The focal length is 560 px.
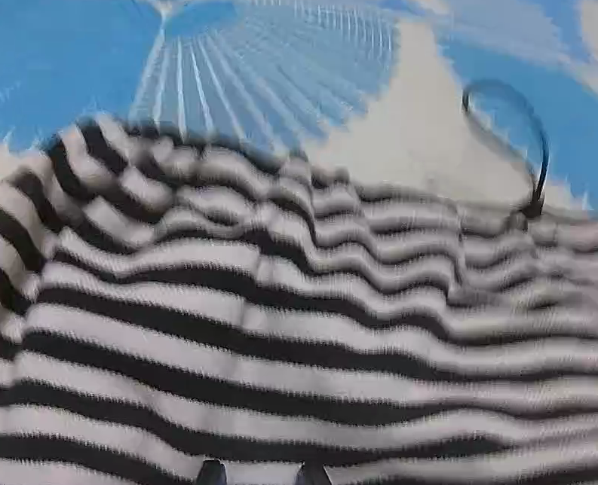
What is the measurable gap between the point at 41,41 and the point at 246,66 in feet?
0.38

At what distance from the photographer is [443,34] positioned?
1.168 ft

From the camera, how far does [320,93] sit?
0.29m

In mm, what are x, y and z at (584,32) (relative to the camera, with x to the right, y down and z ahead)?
(242, -189, 414)

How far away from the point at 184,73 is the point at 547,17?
0.31m

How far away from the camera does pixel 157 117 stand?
10.25 inches

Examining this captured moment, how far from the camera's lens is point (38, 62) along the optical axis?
26.9 centimetres

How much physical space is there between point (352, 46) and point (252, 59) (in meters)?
0.07

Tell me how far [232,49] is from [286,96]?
0.05m

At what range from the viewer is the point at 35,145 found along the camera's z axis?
23.9 cm

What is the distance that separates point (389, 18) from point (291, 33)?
0.08 m

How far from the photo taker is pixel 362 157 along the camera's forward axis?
0.28 meters

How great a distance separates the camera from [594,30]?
423 mm

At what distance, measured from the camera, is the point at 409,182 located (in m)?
0.28

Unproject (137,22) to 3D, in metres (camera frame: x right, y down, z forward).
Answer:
(-0.090, -0.131, 0.300)

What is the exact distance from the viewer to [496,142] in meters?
0.31

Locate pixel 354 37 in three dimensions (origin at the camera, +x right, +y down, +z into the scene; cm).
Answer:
(3.5, -12.8, 33.1)

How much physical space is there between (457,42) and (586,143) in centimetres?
10.7
